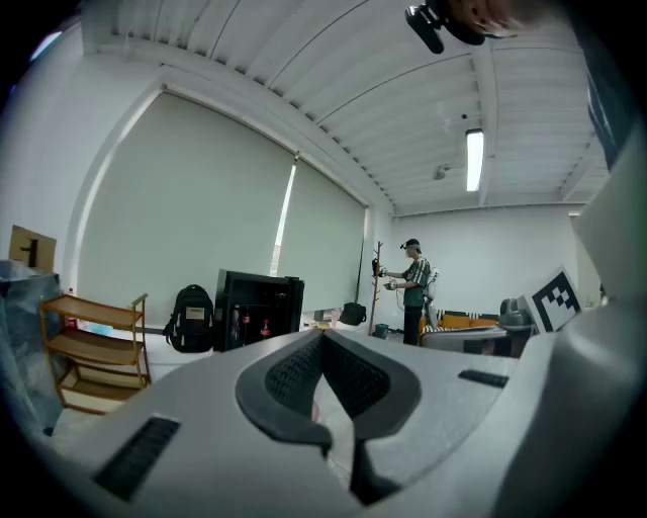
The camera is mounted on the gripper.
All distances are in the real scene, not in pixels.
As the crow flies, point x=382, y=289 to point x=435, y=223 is 190 cm.
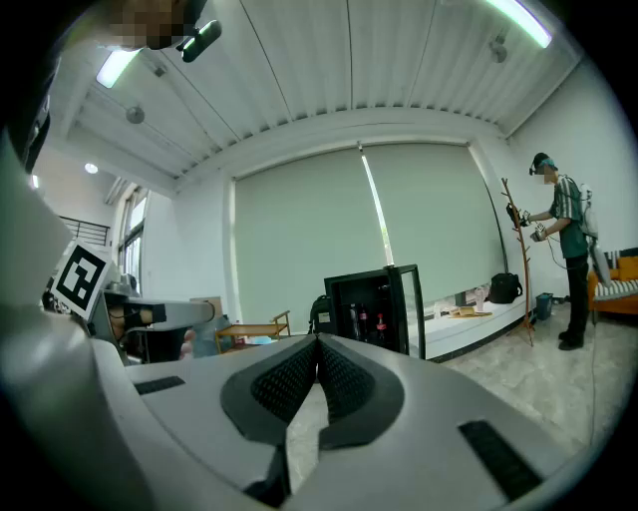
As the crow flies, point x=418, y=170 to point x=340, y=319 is 187 cm.
